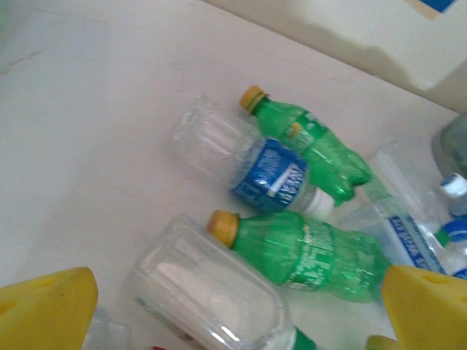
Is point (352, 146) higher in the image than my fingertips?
yes
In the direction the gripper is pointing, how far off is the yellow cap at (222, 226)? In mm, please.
105
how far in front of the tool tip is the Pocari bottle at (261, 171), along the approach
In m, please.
0.151
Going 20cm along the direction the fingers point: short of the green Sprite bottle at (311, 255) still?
no
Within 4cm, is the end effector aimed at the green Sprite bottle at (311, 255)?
no
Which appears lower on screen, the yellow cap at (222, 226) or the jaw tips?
the jaw tips
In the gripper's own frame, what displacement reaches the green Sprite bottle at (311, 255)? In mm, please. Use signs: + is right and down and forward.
+56, +75, +97
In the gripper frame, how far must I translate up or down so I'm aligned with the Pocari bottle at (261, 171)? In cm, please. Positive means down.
+3.1
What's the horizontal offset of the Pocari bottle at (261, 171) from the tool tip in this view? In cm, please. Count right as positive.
+2.1
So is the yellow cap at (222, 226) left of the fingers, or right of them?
left
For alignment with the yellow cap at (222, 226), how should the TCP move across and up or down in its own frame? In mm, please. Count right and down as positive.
-10, +54
